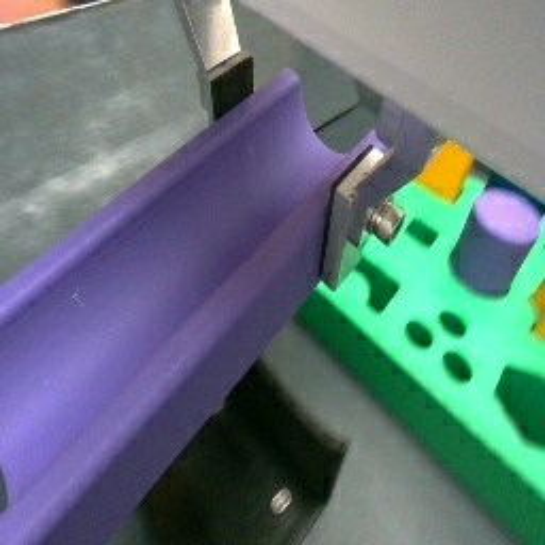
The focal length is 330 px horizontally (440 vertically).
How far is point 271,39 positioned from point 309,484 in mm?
464

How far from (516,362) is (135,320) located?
274 millimetres

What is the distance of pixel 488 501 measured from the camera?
0.237m

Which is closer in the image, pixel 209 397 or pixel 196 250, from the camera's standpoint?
pixel 209 397

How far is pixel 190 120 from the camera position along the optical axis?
42.7 cm

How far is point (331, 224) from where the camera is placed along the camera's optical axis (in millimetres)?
125

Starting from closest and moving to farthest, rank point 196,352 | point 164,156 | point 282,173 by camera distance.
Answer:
point 196,352 < point 282,173 < point 164,156

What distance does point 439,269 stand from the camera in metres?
0.303

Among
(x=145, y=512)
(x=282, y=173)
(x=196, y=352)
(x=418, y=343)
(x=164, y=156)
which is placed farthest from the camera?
(x=164, y=156)

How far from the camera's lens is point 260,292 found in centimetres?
10.9

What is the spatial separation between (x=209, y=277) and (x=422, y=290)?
0.222 meters

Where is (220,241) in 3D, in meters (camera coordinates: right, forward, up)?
(-0.019, 0.140, 0.010)

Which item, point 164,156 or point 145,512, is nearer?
point 145,512

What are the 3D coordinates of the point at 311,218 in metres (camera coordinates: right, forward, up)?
(0.016, 0.120, 0.015)

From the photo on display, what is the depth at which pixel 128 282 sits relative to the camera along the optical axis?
0.124 metres

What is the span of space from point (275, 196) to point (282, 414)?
0.424ft

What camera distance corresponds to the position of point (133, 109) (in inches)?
15.54

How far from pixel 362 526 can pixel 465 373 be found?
0.385 feet

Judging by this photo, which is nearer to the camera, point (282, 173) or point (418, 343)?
point (282, 173)

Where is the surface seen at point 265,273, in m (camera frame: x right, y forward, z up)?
(0.000, 0.110, 0.000)

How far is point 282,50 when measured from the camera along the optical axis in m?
0.510

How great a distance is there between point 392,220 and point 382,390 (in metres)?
0.192

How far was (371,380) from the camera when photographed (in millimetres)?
282
